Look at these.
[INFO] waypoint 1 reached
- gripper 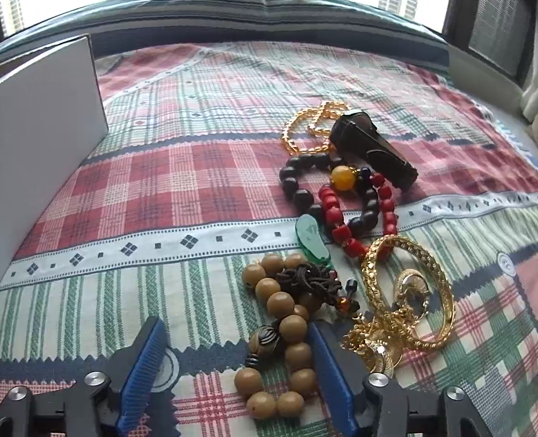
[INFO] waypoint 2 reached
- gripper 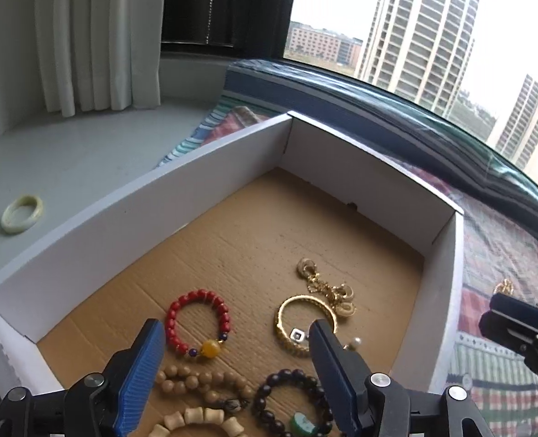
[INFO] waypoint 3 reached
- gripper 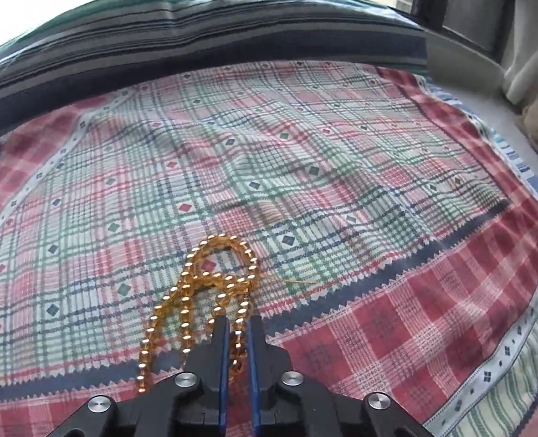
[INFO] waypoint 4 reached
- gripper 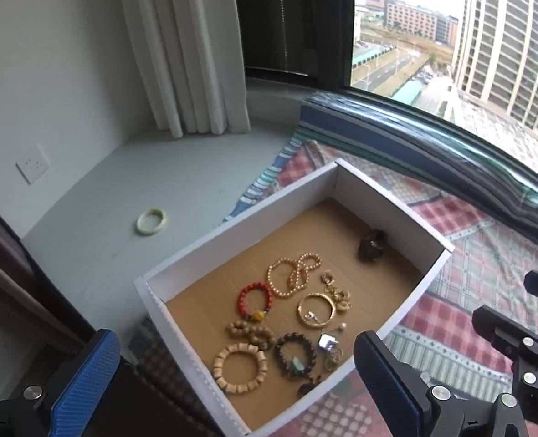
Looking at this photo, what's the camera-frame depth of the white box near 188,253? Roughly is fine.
0.45 metres

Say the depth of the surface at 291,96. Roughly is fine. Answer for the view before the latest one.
0.32 metres

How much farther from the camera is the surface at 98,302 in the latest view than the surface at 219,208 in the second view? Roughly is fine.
0.12 metres

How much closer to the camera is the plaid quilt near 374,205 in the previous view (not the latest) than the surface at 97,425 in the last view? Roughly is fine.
0.58 metres

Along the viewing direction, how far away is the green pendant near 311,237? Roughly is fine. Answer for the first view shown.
0.16 metres

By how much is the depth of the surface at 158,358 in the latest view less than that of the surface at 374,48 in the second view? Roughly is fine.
0.23 metres

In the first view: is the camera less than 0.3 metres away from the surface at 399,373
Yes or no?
yes

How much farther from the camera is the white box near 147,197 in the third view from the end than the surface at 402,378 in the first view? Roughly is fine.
0.15 metres

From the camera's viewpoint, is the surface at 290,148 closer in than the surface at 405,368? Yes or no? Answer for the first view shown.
no

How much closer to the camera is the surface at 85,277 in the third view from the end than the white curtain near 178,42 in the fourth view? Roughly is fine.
0.43 metres

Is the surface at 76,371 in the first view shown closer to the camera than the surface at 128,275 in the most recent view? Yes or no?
yes

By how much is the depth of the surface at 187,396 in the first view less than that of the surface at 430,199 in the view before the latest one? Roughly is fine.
0.13 metres

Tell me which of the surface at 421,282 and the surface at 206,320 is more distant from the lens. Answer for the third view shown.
the surface at 421,282

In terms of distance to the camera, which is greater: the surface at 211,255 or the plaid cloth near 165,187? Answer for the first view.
the plaid cloth near 165,187

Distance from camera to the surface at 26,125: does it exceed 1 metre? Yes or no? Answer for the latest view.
no

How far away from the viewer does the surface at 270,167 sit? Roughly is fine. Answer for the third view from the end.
0.47 metres

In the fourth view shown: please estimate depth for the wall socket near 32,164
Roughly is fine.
0.60 metres

